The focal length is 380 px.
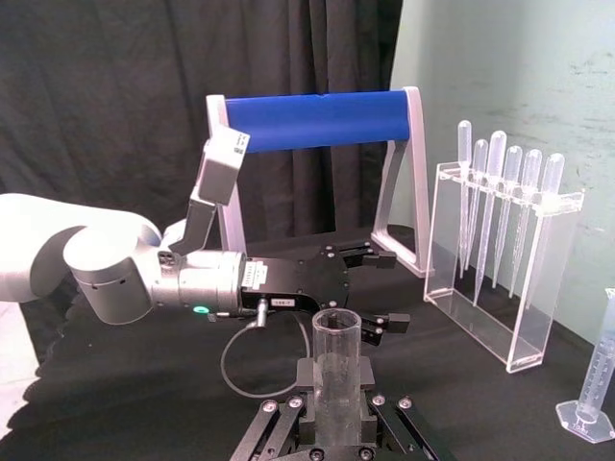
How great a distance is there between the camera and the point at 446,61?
102.7cm

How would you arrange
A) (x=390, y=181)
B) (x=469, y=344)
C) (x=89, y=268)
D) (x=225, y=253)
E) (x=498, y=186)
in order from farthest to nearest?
(x=390, y=181) > (x=469, y=344) > (x=498, y=186) > (x=225, y=253) > (x=89, y=268)

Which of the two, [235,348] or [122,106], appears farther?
[122,106]

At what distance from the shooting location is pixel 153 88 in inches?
40.98

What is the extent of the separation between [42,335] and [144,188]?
0.782 meters

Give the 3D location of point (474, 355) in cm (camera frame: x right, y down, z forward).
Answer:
(18.1, 13.3, 41.9)

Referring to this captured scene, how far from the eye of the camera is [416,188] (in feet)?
1.843

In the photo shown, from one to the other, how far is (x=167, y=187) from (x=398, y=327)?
0.992 metres

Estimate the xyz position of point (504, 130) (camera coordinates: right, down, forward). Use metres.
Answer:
(0.443, -0.244, 0.859)

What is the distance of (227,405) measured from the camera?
37.0 cm

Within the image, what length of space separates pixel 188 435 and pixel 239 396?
2.33 inches

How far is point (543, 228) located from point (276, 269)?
9.59 inches

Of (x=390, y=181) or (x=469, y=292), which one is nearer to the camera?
(x=469, y=292)

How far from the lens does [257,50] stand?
1.016 m

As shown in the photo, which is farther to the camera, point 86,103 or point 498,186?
point 86,103

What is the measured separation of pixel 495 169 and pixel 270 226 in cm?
79.7

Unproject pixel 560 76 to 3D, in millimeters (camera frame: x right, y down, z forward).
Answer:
(472, -304, 710)

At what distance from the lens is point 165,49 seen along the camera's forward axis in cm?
101.1

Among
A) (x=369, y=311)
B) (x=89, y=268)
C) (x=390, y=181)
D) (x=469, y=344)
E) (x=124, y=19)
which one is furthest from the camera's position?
(x=124, y=19)

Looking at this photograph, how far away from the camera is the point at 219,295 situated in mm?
329

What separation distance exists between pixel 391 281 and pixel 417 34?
0.910 m

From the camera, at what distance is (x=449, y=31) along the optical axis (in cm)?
99.6

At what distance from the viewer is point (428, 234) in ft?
1.877
